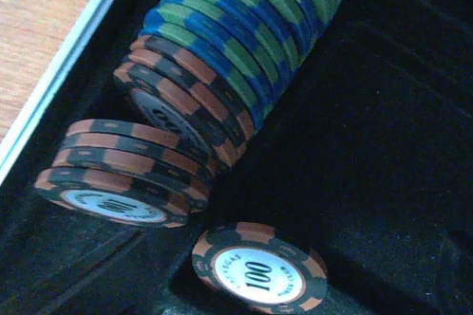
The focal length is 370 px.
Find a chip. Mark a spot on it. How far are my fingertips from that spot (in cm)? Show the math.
Where the fingertips would meet: at (294, 248), depth ≈ 9.5 cm
Chip: at (244, 259), depth ≈ 10.5 cm
Forward = object depth − fingertip depth = 10.5 − 9.5 = 1.0 cm
Right of the fingertips ≈ -1.4 cm
Down from the fingertips ≈ 0.7 cm
Total distance = √(forward² + right² + down²) = √(1.0² + (-1.4)² + 0.7²) = 1.9 cm
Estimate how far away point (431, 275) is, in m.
0.120
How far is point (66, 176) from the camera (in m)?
0.087
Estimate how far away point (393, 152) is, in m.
0.119
